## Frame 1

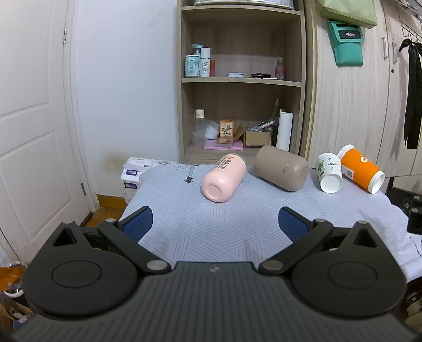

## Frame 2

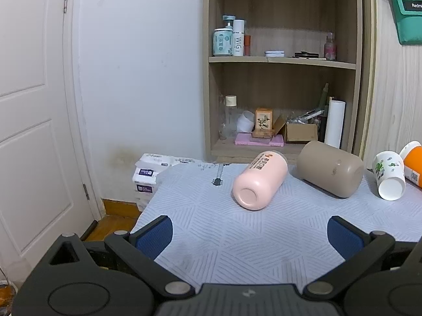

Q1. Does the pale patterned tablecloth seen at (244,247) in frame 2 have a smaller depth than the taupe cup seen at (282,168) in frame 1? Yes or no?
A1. yes

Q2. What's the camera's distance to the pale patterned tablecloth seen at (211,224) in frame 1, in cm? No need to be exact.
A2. 30 centimeters

